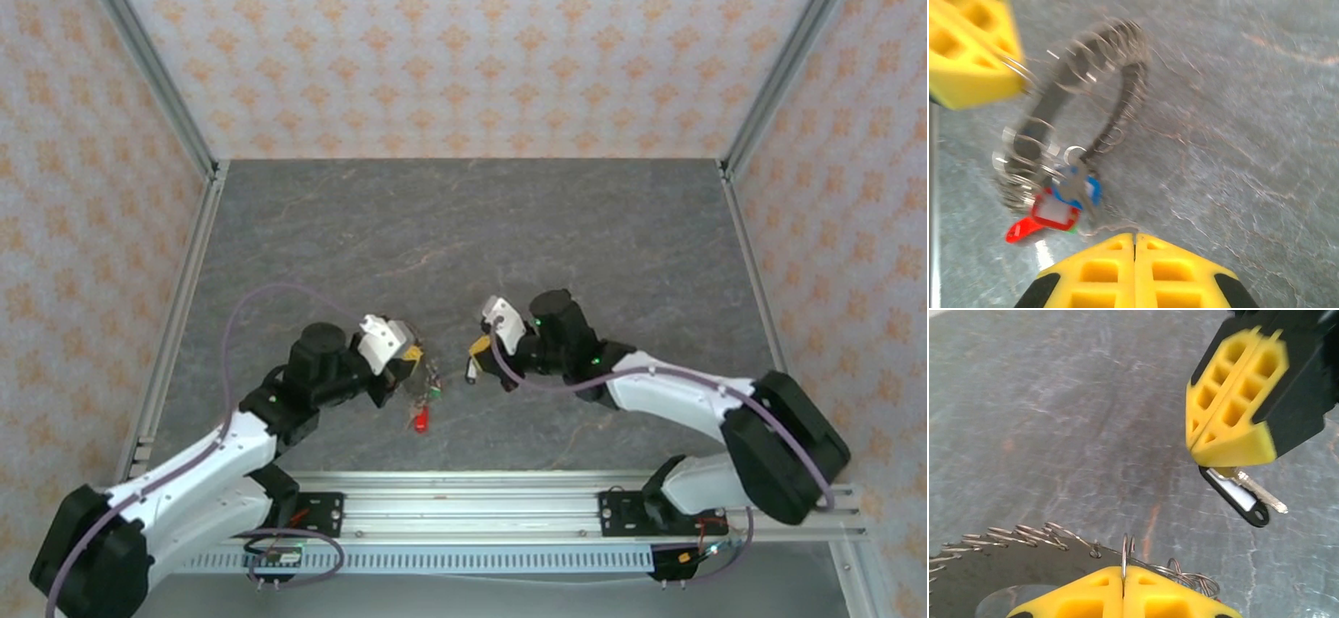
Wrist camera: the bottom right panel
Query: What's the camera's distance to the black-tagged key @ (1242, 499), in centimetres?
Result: 15.6
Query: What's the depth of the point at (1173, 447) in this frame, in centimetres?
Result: 31.0
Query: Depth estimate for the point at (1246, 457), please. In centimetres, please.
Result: 14.6
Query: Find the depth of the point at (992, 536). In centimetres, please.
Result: 9.9
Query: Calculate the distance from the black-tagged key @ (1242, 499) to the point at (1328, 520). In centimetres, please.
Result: 15.7
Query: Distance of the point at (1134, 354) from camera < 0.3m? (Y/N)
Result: N.
